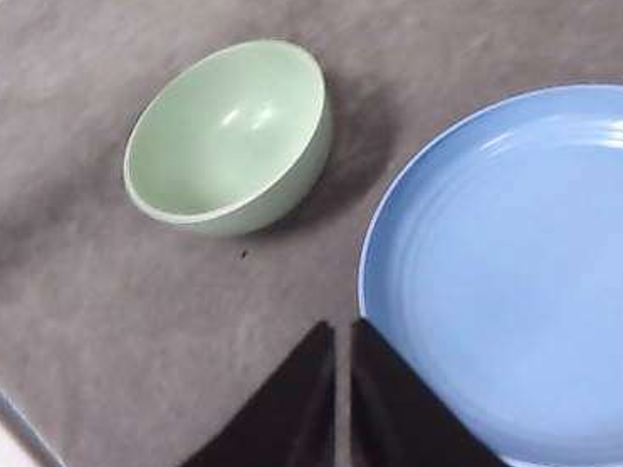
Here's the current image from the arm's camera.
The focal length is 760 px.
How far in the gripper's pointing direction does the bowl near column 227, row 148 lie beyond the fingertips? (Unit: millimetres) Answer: 381
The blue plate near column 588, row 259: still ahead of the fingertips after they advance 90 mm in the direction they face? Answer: yes
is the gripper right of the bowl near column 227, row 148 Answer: yes
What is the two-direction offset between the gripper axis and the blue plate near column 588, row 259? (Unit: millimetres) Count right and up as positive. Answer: [120, -104]
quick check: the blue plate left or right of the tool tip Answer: right
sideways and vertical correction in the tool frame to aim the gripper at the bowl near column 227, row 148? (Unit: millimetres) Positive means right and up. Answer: [-76, -105]
